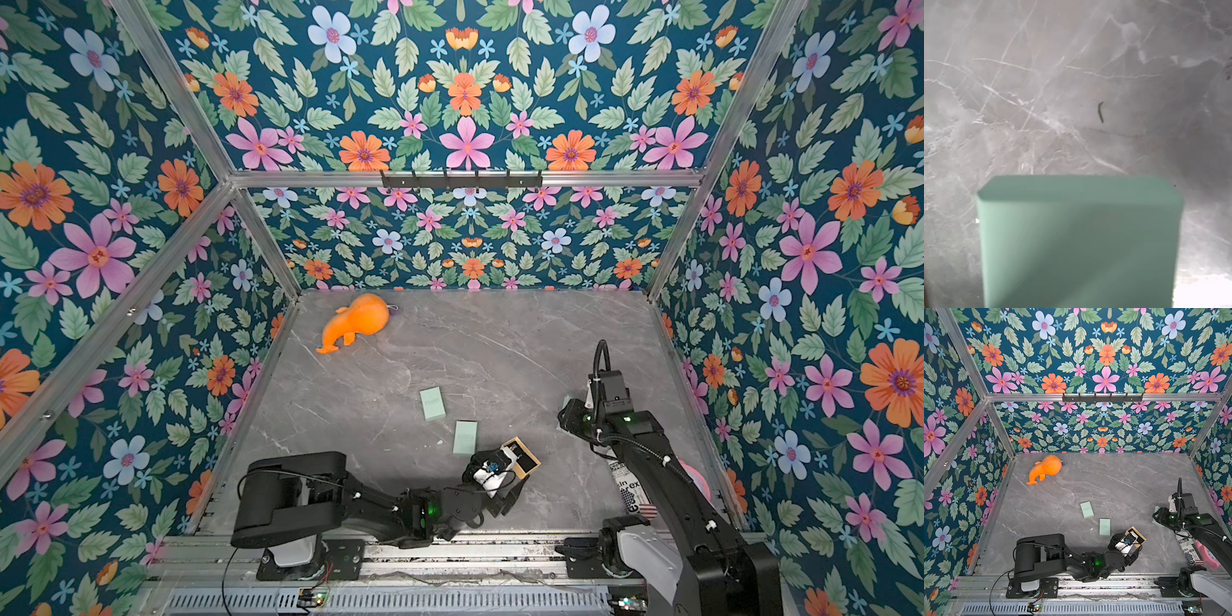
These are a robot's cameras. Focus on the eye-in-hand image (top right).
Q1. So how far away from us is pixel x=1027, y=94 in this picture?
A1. 20.3 centimetres

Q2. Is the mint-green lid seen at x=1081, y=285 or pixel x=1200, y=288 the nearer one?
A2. the mint-green lid seen at x=1081, y=285

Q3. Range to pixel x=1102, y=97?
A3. 18.1 centimetres

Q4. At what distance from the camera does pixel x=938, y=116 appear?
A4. 24.0 centimetres

